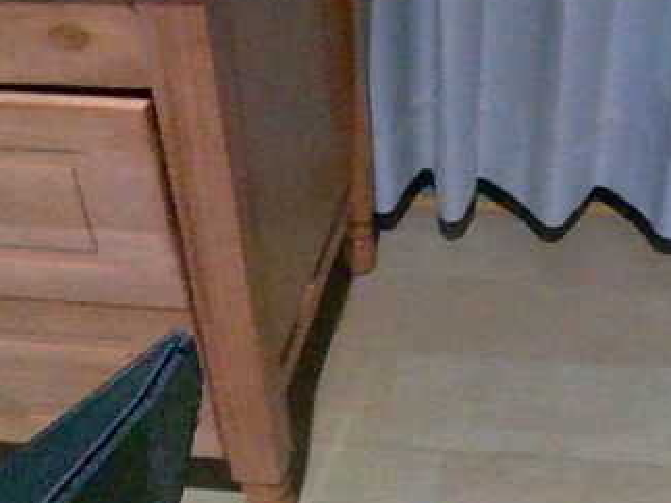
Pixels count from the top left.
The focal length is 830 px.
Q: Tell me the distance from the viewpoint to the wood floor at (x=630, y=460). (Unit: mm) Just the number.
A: 743
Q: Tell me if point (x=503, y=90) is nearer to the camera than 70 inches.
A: yes
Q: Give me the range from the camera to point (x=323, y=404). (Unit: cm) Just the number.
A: 84.1
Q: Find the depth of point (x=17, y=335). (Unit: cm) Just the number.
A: 60.3
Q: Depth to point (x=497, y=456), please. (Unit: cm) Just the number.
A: 76.4
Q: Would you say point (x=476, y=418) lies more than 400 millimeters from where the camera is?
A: yes
